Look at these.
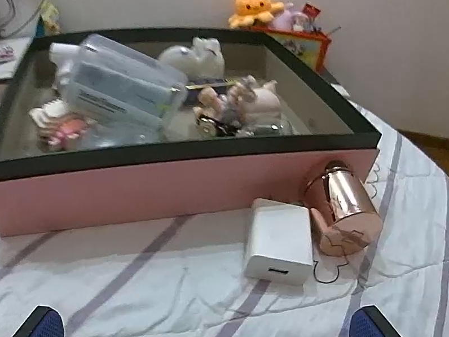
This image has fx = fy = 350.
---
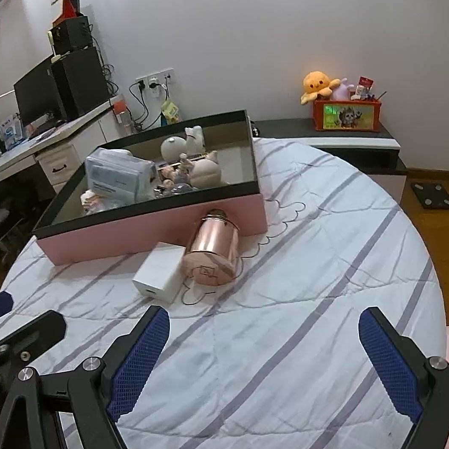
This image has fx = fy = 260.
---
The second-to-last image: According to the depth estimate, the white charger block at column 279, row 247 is two hundred two millimetres from the camera.
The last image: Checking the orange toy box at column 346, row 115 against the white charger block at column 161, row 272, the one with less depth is the white charger block.
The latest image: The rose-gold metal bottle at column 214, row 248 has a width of forty-one millimetres.
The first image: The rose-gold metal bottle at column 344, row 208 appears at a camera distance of two hundred six millimetres.
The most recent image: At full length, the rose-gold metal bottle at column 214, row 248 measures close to sixty-six millimetres.
